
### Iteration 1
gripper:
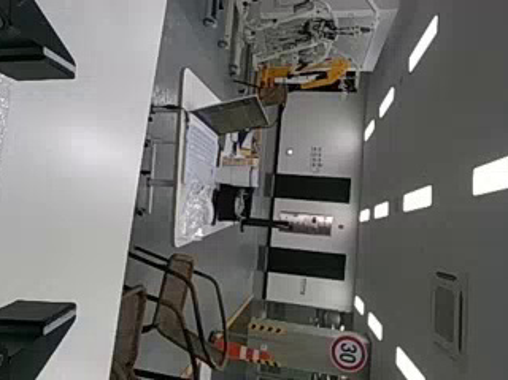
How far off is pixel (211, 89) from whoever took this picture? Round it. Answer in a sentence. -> Measured from the camera, pixel (211, 89) is 379 cm away.

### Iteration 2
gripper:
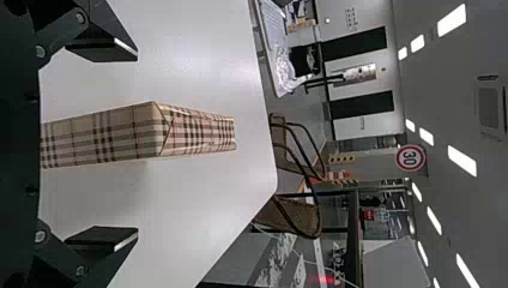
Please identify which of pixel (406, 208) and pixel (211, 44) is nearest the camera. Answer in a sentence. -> Comparing pixel (406, 208) with pixel (211, 44), the nearer to the camera is pixel (211, 44).
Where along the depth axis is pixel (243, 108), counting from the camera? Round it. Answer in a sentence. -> The depth of pixel (243, 108) is 56 cm.
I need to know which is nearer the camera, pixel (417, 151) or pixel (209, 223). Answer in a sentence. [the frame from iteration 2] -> Looking at pixel (417, 151) and pixel (209, 223), the camera sits closer to pixel (209, 223).
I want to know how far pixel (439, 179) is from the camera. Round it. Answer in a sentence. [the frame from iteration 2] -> Pixel (439, 179) lies at roughly 617 cm from the camera.
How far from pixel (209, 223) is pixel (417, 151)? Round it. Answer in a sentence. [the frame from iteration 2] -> A straight line from pixel (417, 151) to pixel (209, 223) would be 481 cm long.
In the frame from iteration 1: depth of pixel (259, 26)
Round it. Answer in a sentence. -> Looking through the camera, pixel (259, 26) is about 480 cm away.
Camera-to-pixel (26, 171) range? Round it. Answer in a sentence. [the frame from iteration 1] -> The range from the camera to pixel (26, 171) is 39 cm.
